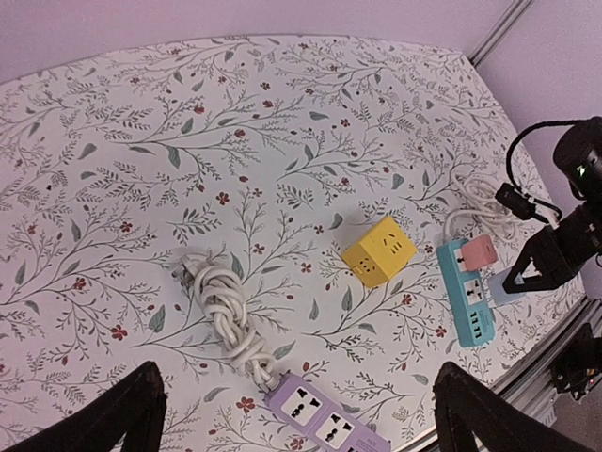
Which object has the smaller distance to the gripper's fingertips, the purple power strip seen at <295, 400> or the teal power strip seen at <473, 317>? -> The purple power strip.
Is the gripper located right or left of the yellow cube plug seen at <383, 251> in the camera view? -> Left.
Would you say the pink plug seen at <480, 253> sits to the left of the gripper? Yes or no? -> No.
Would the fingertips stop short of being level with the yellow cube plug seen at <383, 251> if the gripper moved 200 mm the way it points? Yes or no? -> Yes.
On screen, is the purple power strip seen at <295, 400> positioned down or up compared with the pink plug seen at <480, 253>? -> Down.
